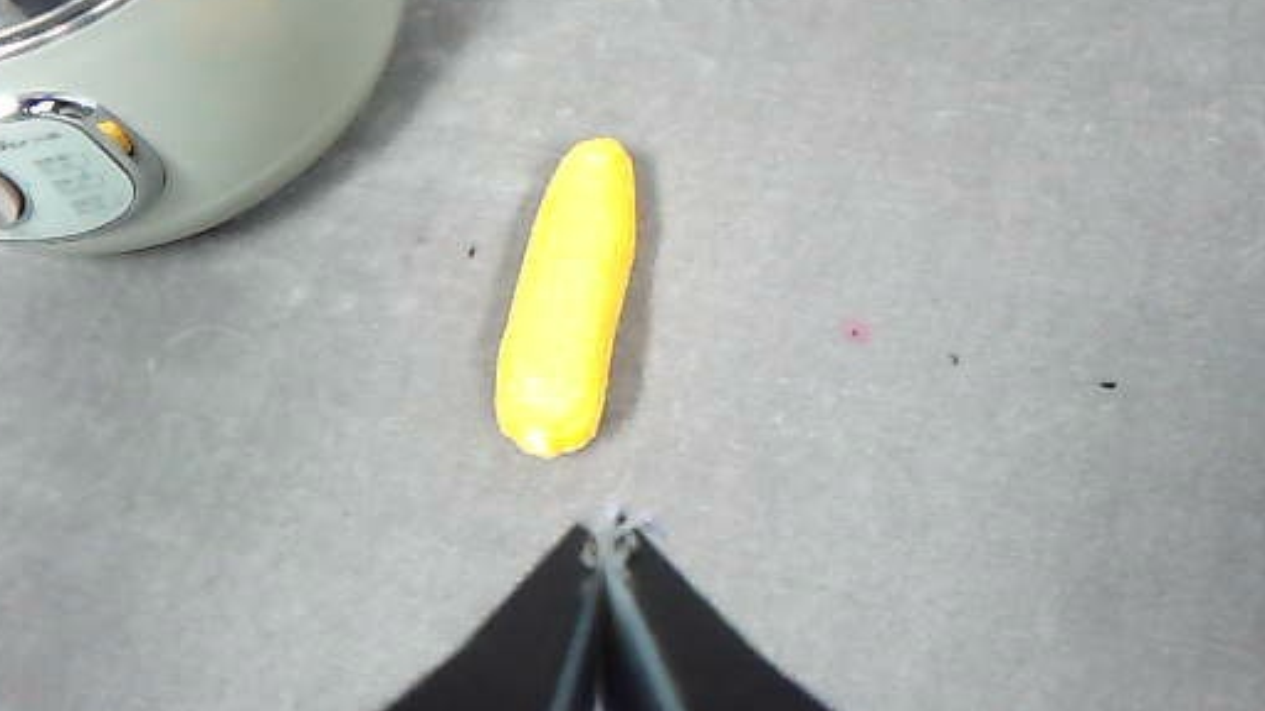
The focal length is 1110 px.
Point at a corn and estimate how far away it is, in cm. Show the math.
Position in the image: (567, 297)
Opposite edges: (514, 286), (626, 308)
Span in pixels = sqrt((626 - 514)**2 + (308 - 286)**2) = 114 px
Physical span ~ 4.3 cm
Distance from the camera = focal length * physical span / span in pixels = 1110 * 4.3 / 114 = 41.9 cm
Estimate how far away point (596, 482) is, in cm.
41.2
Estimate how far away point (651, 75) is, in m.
0.486
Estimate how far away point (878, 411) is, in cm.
40.6
